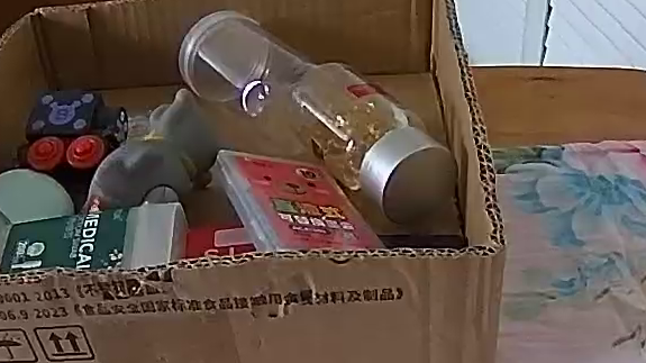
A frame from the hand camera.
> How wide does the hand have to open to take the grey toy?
Approximately 0.037 m.
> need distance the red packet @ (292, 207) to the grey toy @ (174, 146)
Approximately 0.069 m.
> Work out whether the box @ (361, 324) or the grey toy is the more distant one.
The grey toy.
